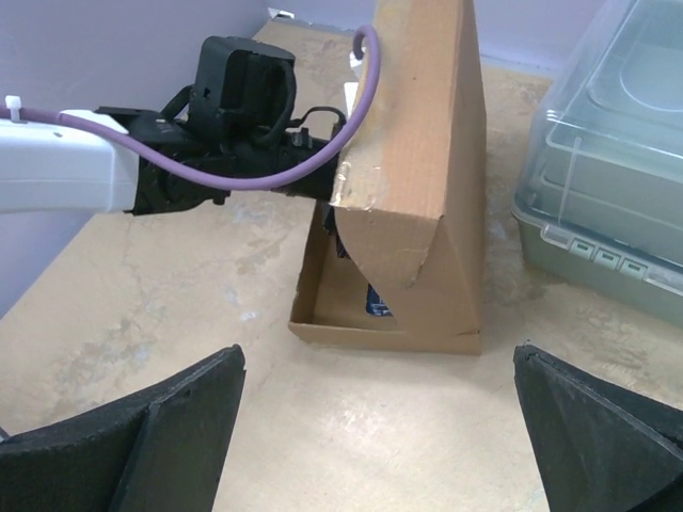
The arm's lateral step to align the jaws with the box located at <409, 176> is 1.4 centimeters right.
The approach depth from the fingertips to the box located at <409, 176> is about 11.4 centimeters.
